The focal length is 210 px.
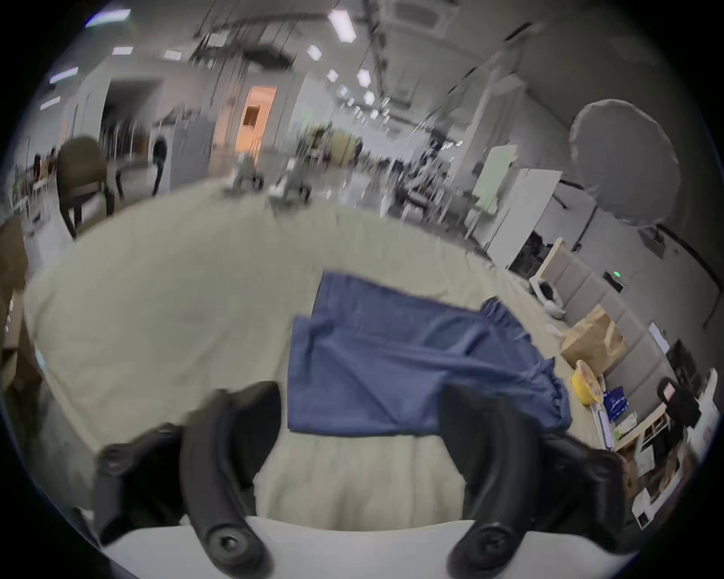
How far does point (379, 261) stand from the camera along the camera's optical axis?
0.565m

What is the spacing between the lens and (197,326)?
23.3cm

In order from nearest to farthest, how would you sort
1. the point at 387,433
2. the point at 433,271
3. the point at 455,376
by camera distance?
the point at 387,433 < the point at 455,376 < the point at 433,271

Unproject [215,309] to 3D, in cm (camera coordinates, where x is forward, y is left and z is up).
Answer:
(26.7, 21.4, -2.8)

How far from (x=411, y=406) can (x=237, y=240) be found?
1.511 feet

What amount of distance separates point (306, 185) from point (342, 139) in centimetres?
660.1

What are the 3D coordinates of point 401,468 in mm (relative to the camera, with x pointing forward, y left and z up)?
(184, -44, -201)

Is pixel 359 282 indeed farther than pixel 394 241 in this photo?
No

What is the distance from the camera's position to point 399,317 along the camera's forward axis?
403 mm

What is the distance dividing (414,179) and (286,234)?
4.015m

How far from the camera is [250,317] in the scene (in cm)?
28.2

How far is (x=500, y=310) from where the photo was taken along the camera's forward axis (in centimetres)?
52.9

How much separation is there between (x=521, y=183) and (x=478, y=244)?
1486mm

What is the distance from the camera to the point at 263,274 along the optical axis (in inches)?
14.34

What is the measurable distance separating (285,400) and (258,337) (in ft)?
0.312

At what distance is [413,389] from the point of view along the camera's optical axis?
26.4cm

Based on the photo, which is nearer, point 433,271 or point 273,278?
point 273,278

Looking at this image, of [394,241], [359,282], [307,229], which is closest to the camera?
[359,282]

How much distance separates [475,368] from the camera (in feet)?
1.060

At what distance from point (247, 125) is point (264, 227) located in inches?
288.80

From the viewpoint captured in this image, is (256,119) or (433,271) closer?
(433,271)

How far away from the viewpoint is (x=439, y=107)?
4.969 meters

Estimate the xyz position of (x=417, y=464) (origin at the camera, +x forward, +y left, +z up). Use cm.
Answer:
(19.3, -6.5, -20.5)
